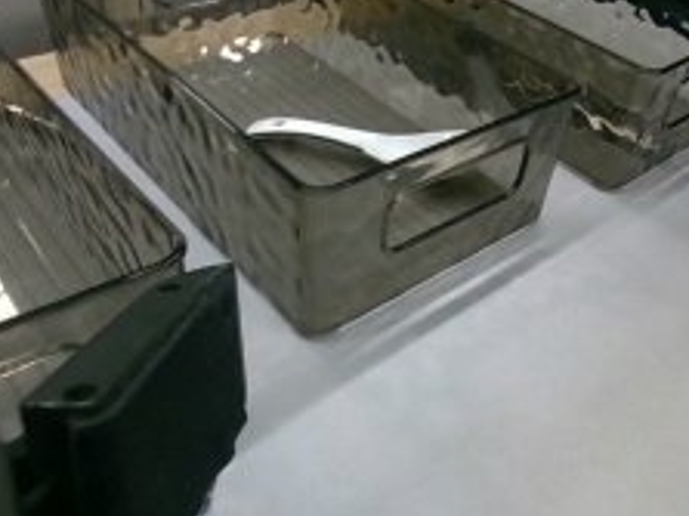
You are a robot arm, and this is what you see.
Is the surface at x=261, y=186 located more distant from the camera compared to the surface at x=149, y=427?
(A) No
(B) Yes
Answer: (B) Yes
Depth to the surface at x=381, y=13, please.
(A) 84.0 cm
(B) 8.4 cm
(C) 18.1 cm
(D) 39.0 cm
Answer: (D) 39.0 cm
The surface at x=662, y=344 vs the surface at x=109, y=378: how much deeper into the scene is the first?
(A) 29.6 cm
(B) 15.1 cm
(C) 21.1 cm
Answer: (C) 21.1 cm
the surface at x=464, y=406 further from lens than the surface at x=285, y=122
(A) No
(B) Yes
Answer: (A) No
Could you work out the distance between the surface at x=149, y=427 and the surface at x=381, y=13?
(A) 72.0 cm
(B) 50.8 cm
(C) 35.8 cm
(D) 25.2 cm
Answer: (C) 35.8 cm
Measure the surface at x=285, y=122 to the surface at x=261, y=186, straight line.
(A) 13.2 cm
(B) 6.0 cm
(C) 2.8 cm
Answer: (A) 13.2 cm
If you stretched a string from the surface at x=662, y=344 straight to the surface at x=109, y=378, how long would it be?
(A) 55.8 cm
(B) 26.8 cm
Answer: (B) 26.8 cm
